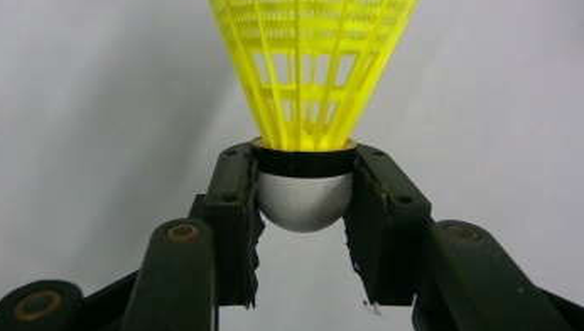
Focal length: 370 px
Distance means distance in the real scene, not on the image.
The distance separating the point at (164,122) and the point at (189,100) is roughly 0.7 inches.
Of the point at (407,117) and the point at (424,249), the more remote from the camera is the point at (407,117).
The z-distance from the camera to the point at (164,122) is 7.0 inches.
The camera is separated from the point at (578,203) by 8.6 inches.
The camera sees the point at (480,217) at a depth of 8.2 inches.
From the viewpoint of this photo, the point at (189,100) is 7.1 inches away.
